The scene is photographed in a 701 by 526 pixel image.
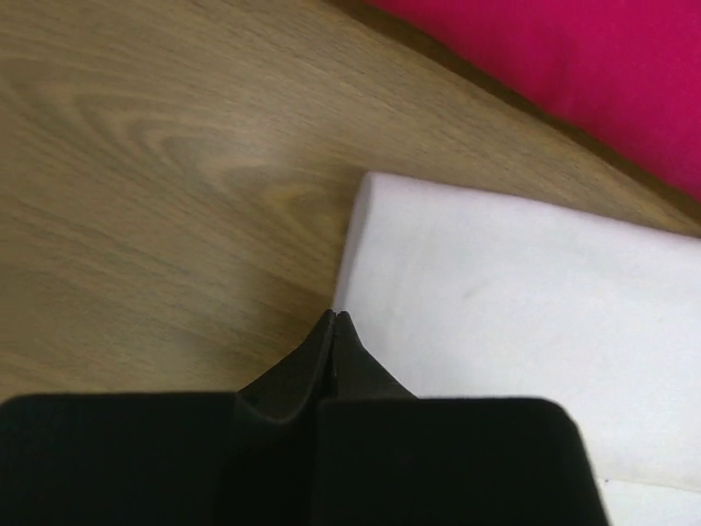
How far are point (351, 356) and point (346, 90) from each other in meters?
0.091

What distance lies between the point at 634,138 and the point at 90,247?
183 millimetres

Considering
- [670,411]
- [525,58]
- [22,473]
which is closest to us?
[22,473]

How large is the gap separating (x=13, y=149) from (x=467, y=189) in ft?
0.493

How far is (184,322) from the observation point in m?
0.151

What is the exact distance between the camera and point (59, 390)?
15.0 cm

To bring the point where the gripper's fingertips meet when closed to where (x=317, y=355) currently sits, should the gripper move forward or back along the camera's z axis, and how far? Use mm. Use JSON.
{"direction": "back", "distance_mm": 46}

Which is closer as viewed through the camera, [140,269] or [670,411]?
[140,269]

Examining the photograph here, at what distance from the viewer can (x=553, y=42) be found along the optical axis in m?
0.121

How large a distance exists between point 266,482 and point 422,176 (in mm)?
122

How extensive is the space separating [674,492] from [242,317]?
199mm

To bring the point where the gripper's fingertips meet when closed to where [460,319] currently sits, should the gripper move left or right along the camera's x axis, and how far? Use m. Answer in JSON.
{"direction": "right", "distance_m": 0.046}

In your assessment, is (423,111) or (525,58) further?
(423,111)

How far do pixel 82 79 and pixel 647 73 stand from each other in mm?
171

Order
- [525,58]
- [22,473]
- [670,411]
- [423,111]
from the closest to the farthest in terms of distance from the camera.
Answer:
[22,473], [525,58], [423,111], [670,411]

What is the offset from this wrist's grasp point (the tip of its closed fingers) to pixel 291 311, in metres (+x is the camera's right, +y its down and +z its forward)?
(-0.016, -0.003, 0.006)

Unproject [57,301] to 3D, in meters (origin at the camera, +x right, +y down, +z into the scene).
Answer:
(-0.101, 0.011, 0.144)

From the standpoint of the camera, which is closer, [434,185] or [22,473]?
[22,473]

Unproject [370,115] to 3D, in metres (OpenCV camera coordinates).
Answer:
(0.006, -0.052, 0.146)

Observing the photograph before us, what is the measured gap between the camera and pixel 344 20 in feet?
0.460

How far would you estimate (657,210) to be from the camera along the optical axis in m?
0.166

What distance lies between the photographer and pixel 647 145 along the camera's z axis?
5.44 inches

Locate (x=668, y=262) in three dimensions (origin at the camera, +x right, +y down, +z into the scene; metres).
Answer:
(0.121, -0.002, 0.163)

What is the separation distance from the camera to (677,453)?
0.179m

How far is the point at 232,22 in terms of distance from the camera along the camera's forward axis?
0.136 m

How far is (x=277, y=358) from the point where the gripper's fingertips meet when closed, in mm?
27

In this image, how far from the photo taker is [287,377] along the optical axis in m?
0.090
